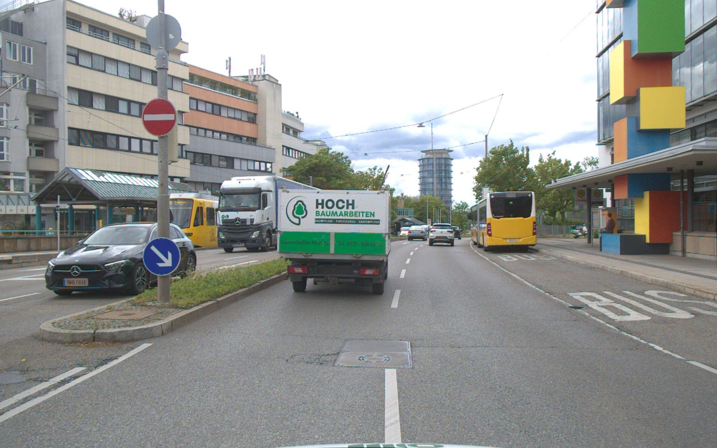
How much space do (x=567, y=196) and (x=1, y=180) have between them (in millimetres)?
53045

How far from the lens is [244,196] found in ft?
111

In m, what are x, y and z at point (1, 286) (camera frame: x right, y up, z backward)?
(-8.76, -1.51, -14.56)

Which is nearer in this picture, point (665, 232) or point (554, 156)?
point (665, 232)

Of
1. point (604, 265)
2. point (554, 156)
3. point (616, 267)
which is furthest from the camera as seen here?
point (554, 156)

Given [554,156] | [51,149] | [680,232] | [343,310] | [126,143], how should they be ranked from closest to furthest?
[343,310]
[680,232]
[51,149]
[554,156]
[126,143]

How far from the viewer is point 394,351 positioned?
734 centimetres

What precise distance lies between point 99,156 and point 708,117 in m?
55.0

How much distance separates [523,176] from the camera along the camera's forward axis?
49.5m

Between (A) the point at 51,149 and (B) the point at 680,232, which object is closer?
(B) the point at 680,232

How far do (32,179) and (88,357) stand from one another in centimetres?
5912

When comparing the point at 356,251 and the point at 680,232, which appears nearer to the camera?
the point at 356,251

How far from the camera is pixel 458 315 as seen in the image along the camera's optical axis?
33.9ft

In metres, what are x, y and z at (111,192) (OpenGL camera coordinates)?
(-16.51, 1.77, -39.40)

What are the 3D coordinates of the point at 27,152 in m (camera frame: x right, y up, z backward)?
(-31.48, 6.07, -56.33)

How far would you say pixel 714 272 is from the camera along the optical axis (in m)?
15.5

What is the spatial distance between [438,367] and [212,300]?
16.8 ft

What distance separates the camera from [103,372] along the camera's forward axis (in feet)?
20.2

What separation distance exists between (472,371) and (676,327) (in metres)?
4.49

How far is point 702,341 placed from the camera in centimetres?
798

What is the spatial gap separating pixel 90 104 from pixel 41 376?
62661mm

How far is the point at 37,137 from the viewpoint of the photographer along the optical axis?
187 ft

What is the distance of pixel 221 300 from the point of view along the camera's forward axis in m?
10.5
